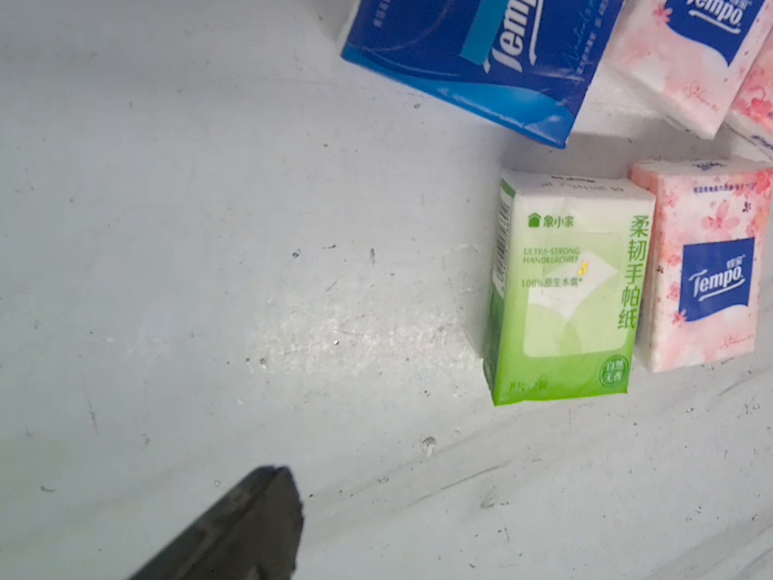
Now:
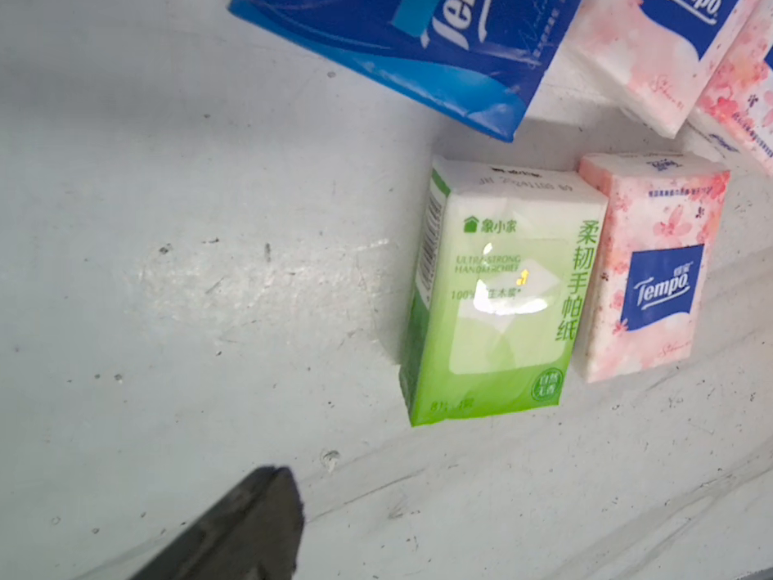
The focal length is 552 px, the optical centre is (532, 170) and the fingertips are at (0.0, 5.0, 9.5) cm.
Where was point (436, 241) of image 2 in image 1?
[506, 238]
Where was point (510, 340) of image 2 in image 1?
[576, 326]
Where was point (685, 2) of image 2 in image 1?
[709, 16]
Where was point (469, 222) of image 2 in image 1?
[532, 218]
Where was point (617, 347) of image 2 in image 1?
[678, 337]
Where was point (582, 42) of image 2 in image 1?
[619, 59]
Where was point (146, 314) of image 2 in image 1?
[283, 308]
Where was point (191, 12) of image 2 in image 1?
[313, 65]
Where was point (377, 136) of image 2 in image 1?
[455, 155]
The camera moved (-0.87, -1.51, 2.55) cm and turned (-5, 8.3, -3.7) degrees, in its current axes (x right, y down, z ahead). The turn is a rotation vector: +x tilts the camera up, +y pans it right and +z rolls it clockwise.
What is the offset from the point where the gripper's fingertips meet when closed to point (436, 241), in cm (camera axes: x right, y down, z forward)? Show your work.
Same point in image 1: (506, 238)
Lens distortion: small
Corrected for the turn = (506, 238) rotated by (5, -8.3, 3.7) degrees = (422, 186)
Disparity in y = 186 - 241 = -55 px
Pixels from centre = 186 - 170 = 16 px
Depth = (focal length * move down - pixels from centre * move ahead) / disparity = (552 * (-1.51) - 16 * 2.55) / (-55) = (-833.52 - 40.8) / (-55) = -874.32 / (-55) = 15.9 cm
Right of the camera = (x - centre x) * depth / focal length = (436 - 532) * 15.9 / 552 = -2.8 cm
Down from the camera = (y - centre y) * depth / focal length = (241 - 170) * 15.9 / 552 = 2.0 cm
From the fingertips = (right, down, depth) - fingertips = (-2.8, 2.0, 15.9) - (0.0, 5.0, 9.5) = (-2.8, -3.0, 6.4) cm
Between the fingers? no
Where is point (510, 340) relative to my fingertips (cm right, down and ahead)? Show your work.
Same point in image 1: (576, 326)
Lens distortion: small
Corrected for the turn = (576, 326) rotated by (5, -8.3, 3.7) degrees = (487, 275)
Disparity in y = 275 - 340 = -65 px
Pixels from centre = 275 - 170 = 105 px
Depth = (focal length * move down - pixels from centre * move ahead) / disparity = (552 * (-1.51) - 105 * 2.55) / (-65) = (-833.52 - 267.75) / (-65) = -1101.27 / (-65) = 16.9 cm
Right of the camera ~ -0.7 cm
Down from the camera ~ 4.9 cm
From the fingertips = (right, down, depth) - fingertips = (-0.7, 4.9, 16.9) - (0.0, 5.0, 9.5) = (-0.7, -0.1, 7.4) cm
Between the fingers? no
